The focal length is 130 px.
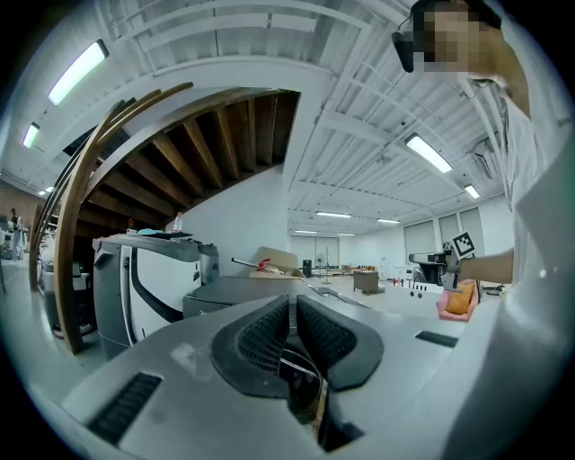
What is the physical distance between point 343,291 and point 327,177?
3.16 m

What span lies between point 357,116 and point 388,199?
8.520ft

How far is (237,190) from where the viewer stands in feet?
6.00

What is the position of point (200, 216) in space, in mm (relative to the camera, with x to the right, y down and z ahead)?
(-1200, -195, 1673)

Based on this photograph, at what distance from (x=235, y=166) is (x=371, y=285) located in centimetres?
427.1

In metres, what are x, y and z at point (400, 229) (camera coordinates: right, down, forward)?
(4.319, -0.024, 4.345)

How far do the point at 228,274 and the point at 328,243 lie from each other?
169.64 inches

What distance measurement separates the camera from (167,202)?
4.430ft

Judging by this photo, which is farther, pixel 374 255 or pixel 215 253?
pixel 374 255

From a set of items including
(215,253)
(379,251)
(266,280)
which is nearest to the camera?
(266,280)

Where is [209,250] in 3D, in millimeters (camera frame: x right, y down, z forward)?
(-823, 211, 1303)

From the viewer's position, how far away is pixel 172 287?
1.796ft

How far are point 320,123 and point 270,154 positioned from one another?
759mm

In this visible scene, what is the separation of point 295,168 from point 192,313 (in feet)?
6.51

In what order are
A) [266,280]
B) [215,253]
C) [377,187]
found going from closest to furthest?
[266,280] < [215,253] < [377,187]

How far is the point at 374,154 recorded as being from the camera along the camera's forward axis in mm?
1696

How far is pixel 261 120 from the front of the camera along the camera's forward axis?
114.7 cm

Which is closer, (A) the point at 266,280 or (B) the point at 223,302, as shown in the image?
(B) the point at 223,302

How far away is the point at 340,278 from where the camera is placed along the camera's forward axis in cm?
499.3

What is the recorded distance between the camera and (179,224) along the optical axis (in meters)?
0.84

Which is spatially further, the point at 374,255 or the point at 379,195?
the point at 374,255

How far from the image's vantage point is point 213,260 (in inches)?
51.73

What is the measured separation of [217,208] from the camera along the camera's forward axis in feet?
5.71
